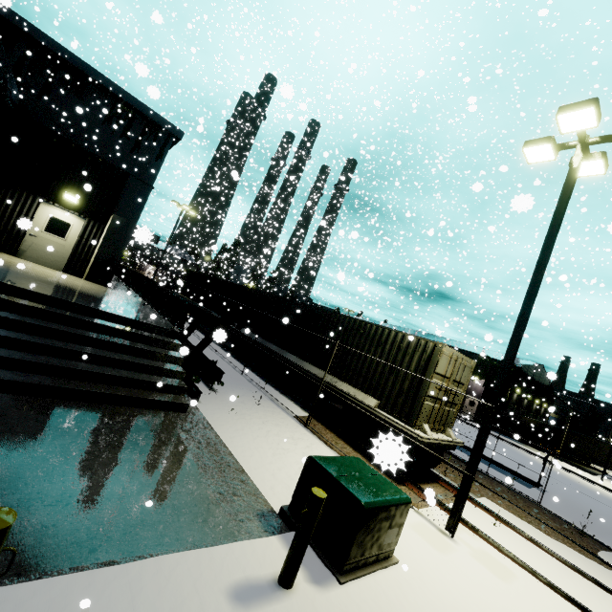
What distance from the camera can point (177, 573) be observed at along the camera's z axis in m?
3.37

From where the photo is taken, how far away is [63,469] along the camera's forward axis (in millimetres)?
4293

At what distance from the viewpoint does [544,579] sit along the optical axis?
6203 millimetres

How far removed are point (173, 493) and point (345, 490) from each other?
2.62 m

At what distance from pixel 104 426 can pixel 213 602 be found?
390 cm

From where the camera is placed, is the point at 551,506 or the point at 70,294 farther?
the point at 551,506

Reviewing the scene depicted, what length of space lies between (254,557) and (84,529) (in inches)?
81.3

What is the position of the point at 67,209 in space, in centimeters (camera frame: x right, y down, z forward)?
(-981, -395, 1258)

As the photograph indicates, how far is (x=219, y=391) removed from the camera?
10.8m

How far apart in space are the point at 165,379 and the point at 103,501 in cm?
426

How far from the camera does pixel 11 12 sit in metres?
20.6

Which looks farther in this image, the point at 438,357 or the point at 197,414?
the point at 438,357

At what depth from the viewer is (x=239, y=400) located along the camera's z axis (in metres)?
10.7

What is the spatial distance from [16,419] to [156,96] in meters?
5.39

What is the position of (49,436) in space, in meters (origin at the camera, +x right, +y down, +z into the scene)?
(-4.08, 2.07, 4.86)

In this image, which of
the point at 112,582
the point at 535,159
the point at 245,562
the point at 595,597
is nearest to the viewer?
the point at 112,582

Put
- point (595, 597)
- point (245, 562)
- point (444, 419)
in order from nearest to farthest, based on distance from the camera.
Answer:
1. point (245, 562)
2. point (595, 597)
3. point (444, 419)

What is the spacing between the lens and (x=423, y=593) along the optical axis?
456 cm

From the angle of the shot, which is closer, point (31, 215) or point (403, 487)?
point (403, 487)

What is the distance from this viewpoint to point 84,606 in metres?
2.36

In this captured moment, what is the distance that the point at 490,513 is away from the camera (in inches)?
346

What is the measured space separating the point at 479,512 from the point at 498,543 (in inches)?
77.8

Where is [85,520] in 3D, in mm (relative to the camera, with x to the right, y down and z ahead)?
(-2629, 2561, 3650)
